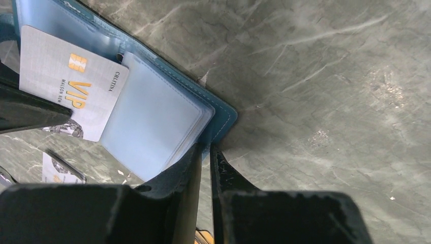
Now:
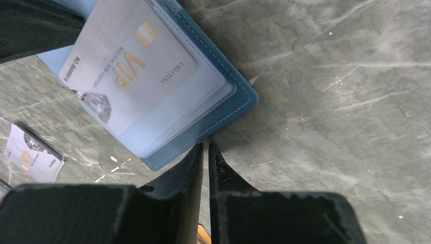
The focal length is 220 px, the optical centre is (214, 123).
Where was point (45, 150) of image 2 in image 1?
[69, 172]
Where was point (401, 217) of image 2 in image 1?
[393, 198]
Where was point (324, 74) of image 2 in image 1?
[260, 59]
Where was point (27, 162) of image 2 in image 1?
hidden
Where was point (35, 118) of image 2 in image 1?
[58, 144]
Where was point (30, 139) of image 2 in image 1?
[57, 163]
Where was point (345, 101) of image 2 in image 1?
[289, 81]
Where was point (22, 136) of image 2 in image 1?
[50, 162]
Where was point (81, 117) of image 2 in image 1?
hidden
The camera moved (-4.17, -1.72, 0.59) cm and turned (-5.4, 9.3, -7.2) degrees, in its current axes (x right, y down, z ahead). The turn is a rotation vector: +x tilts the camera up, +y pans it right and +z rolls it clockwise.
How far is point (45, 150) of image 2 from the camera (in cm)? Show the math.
In image 1: (69, 172)
Lens distortion: small
With the camera's turn undone = (69, 172) rotated by (5.4, -9.3, 7.2) degrees = (9, 133)
Parallax in x = 9 - 45 = -36 px
Pixels from centre = 9 - 214 = -205 px
Depth = (focal length × move right - pixels from centre × move ahead) / parallax = (220 × (-4.17) - (-205) × 0.59) / (-36) = (-917.4 - (-120.95)) / (-36) = -796.45 / (-36) = 22.1 cm
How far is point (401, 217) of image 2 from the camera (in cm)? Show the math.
In image 1: (393, 198)
Lens distortion: small
With the camera's turn undone = (393, 198) rotated by (5.4, -9.3, 7.2) degrees = (328, 186)
Parallax in x = 328 - 401 = -73 px
Pixels from centre = 328 - 214 = 114 px
Depth = (focal length × move right - pixels from centre × move ahead) / parallax = (220 × (-4.17) - 114 × 0.59) / (-73) = (-917.4 - 67.26) / (-73) = -984.66 / (-73) = 13.5 cm
